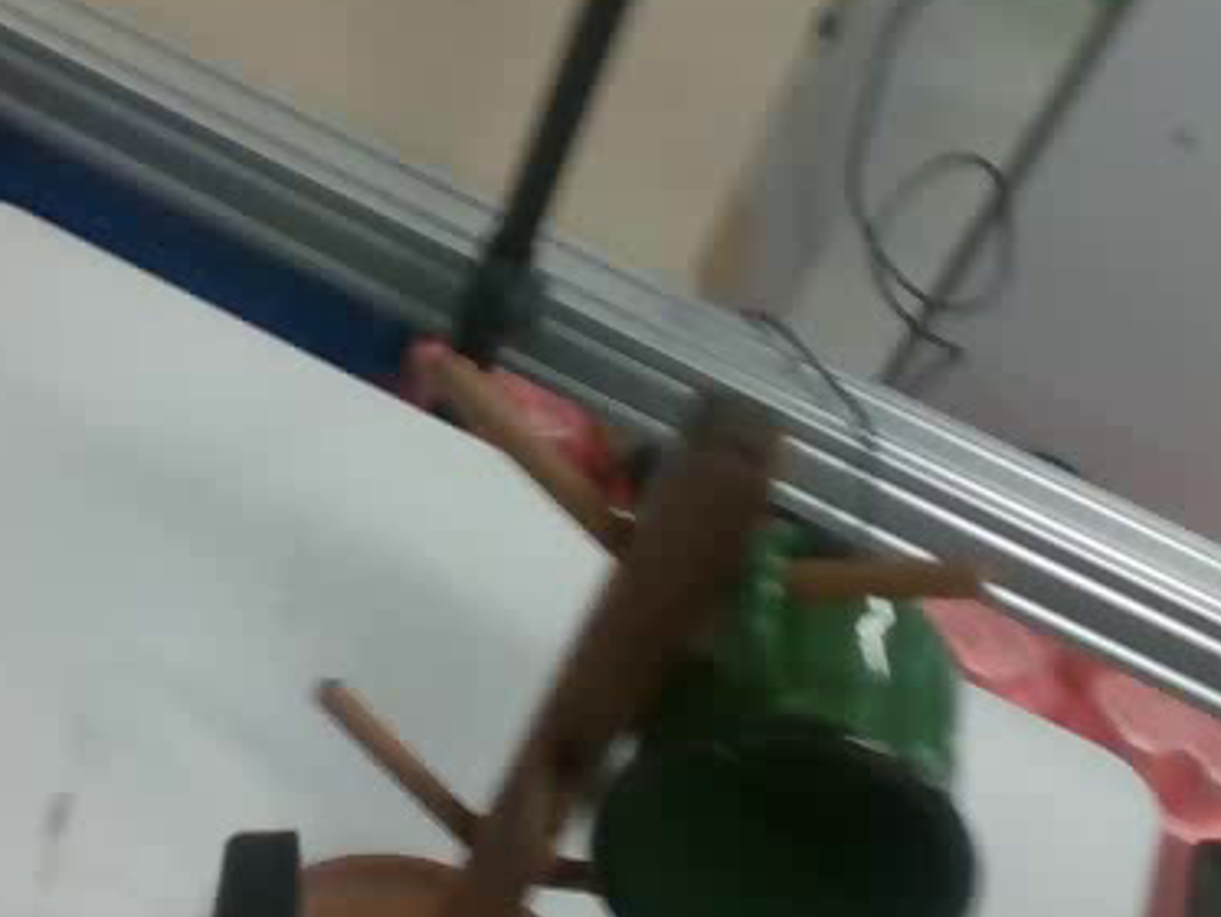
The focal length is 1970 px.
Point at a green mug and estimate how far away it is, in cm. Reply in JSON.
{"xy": [780, 833], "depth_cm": 47.5}
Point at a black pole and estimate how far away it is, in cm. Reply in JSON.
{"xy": [499, 302], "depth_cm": 87.6}
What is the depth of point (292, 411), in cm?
86.9
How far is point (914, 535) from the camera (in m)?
1.009
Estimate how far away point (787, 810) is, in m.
0.474
